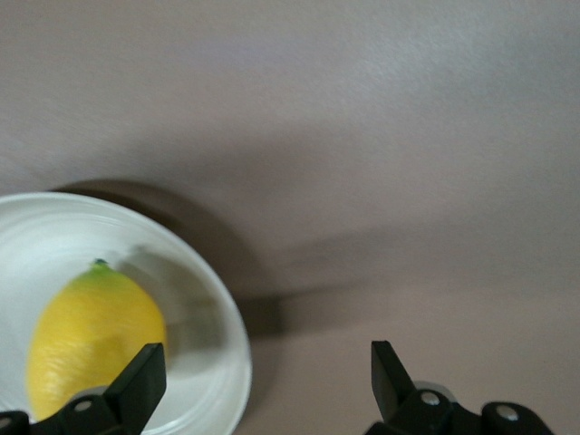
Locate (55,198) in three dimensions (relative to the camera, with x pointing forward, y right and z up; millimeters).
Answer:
(189, -129, 11)

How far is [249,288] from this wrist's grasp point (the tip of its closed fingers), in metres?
0.060

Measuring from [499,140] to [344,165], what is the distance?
0.283 ft

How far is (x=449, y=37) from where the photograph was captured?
178 mm

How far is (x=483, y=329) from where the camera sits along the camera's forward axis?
0.736 ft

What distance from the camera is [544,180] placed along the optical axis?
19.8 cm

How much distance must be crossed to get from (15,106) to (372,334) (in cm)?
24.9

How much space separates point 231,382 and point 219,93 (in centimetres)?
17.5

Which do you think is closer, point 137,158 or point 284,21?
point 284,21

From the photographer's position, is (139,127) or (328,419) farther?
(328,419)

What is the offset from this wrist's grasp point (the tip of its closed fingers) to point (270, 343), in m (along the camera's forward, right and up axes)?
(0.066, -0.003, -0.022)

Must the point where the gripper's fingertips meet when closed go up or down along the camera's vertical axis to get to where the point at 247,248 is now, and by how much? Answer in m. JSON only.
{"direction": "up", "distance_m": 0.042}

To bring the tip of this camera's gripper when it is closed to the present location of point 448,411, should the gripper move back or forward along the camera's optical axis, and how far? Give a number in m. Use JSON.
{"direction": "back", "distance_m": 0.066}

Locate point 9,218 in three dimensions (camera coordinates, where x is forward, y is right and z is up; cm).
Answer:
(19.5, -15.9, 0.0)

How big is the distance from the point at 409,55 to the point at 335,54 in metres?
0.038

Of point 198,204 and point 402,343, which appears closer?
point 198,204

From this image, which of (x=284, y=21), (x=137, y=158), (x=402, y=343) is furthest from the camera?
(x=402, y=343)

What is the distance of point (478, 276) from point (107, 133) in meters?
0.235

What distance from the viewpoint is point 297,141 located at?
19.4cm

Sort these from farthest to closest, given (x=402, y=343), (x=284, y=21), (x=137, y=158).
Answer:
1. (x=402, y=343)
2. (x=137, y=158)
3. (x=284, y=21)

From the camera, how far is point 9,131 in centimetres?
19.6

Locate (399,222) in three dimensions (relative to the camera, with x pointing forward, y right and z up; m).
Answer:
(0.206, 0.063, -0.002)

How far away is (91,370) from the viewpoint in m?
0.164

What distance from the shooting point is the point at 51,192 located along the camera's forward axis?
0.205m

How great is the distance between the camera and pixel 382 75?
18.4 cm

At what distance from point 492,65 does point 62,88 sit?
0.230 m

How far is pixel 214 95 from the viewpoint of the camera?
0.188 m
